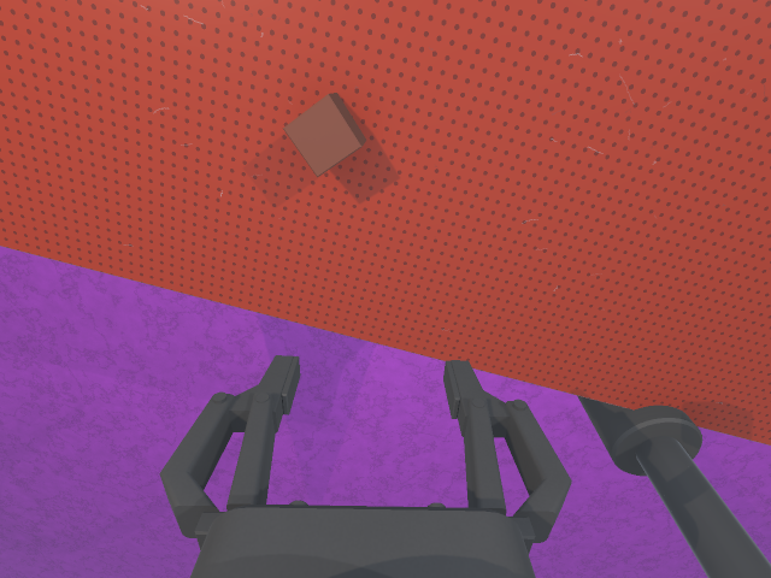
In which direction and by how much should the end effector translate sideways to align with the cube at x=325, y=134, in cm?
3.3 centimetres to the left

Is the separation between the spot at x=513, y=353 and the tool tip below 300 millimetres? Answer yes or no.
yes

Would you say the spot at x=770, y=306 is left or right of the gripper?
right

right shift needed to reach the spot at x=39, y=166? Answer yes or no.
no

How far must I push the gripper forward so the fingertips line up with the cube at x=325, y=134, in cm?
about 14.1 centimetres

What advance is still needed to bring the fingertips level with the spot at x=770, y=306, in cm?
about 16.2 centimetres

